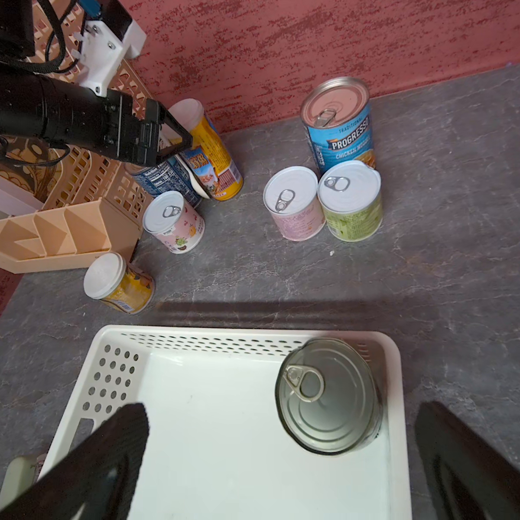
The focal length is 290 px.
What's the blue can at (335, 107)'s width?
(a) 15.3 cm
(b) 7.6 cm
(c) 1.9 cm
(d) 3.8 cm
b

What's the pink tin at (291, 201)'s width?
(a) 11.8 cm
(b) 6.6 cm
b

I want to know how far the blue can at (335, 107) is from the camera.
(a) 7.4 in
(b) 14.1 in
b

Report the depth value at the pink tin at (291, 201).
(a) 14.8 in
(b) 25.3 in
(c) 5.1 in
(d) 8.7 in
a

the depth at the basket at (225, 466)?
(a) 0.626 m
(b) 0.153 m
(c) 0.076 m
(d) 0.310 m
d

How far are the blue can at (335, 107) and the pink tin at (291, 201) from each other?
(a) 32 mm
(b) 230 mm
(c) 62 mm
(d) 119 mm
d

